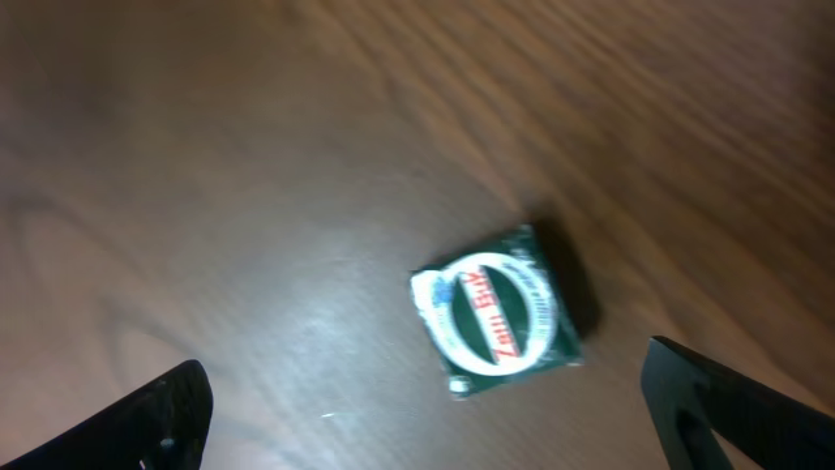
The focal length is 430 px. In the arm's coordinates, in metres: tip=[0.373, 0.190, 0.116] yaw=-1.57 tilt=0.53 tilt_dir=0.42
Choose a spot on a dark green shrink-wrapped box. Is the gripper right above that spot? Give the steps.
Dark green shrink-wrapped box: pixel (485, 294)
Where the gripper would land: (465, 320)
Error right in the picture ≈ 0.009 m
Error up in the picture ≈ 0.012 m
Picture right, in the arm's axes = (cos(yaw), sin(yaw)) = (cos(-1.57), sin(-1.57)) = (0.001, -1.000)
Picture up, in the arm's axes = (-sin(yaw), cos(yaw)) = (1.000, 0.001)
Move = error right × picture right + error up × picture up = 0.009 × (0.001, -1.000) + 0.012 × (1.000, 0.001) = (0.012, -0.009) m
Goal = tip + move = (0.373, 0.190) + (0.012, -0.009) = (0.385, 0.181) m
Distance to move = √(0.012² + (-0.009)²) = 0.015 m
Lined up (within 0.02 m)? 0.015 < 0.02, so yes
